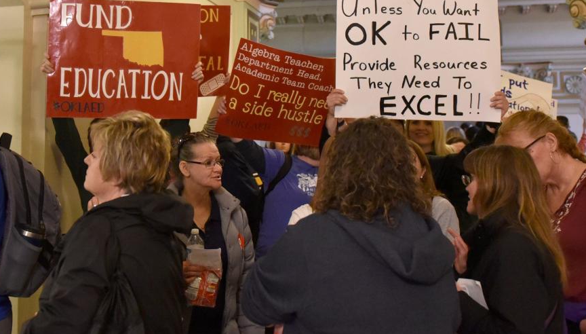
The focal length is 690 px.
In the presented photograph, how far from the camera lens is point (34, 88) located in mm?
3355

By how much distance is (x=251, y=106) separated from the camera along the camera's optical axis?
335 centimetres

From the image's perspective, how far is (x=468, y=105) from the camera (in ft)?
9.98

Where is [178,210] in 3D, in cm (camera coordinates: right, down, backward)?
(-29, 11, -175)

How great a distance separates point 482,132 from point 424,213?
2052 mm

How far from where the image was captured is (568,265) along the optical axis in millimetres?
2365

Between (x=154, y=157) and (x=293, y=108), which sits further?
(x=293, y=108)

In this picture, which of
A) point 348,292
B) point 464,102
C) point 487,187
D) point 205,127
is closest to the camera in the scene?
point 348,292

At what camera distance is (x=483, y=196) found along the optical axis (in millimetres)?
1991

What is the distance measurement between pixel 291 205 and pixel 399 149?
56.0 inches

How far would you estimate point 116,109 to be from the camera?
302cm

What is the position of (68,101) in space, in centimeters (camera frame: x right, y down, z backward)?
(-101, -29, -301)

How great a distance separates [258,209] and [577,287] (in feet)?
4.75

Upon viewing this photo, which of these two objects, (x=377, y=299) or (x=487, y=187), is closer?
(x=377, y=299)

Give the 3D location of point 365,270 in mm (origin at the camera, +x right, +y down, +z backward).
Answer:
(155, 226, -1551)

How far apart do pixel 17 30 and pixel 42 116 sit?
0.45m

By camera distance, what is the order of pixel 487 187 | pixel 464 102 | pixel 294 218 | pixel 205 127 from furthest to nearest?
pixel 205 127
pixel 464 102
pixel 294 218
pixel 487 187

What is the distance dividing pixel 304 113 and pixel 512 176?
160 cm

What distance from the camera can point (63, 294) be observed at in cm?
155

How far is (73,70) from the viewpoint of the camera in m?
3.00

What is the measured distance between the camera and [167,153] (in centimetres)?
186

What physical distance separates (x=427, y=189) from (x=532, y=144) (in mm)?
438

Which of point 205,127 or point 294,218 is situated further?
point 205,127
